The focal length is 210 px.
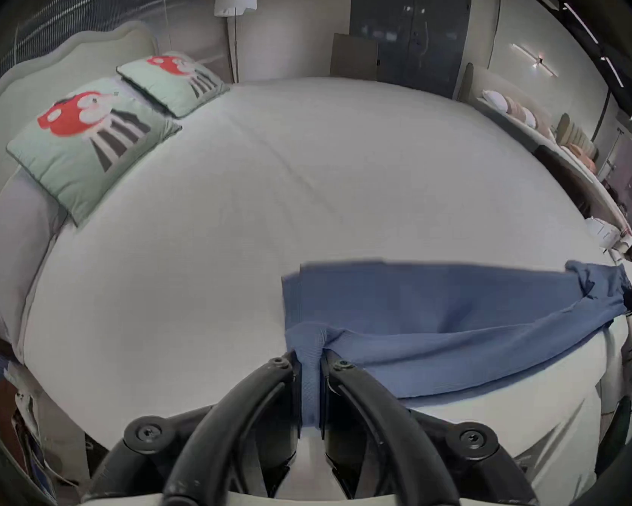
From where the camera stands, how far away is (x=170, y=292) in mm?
197

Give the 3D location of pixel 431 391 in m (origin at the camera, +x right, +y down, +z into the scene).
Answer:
(0.091, 0.108, 0.129)

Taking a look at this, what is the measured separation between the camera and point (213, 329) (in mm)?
177

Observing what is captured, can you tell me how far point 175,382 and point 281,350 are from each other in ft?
0.347

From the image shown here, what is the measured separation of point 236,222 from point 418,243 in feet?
0.734

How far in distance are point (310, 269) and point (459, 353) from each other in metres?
0.159

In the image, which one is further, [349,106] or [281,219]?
[349,106]

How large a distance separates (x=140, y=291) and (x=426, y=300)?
1.006 feet

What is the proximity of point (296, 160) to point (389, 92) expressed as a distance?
2.664 feet

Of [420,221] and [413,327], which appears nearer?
[413,327]

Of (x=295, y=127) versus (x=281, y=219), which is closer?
(x=281, y=219)

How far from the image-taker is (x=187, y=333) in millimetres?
172

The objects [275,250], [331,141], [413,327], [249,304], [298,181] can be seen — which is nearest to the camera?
[413,327]

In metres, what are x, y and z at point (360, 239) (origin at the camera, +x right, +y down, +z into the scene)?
(0.050, -0.016, 0.241)

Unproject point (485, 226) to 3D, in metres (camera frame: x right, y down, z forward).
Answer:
(0.259, -0.043, 0.263)

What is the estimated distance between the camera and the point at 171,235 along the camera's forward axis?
24.5cm

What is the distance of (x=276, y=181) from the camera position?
12.03 inches

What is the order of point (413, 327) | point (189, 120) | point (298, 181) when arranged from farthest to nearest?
point (189, 120) → point (298, 181) → point (413, 327)

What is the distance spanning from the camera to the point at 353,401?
2.56 inches

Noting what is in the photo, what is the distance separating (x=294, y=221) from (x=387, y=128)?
1.275 ft

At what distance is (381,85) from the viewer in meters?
0.893

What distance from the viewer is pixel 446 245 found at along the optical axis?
0.783 ft

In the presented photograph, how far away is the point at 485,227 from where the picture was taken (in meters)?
0.262
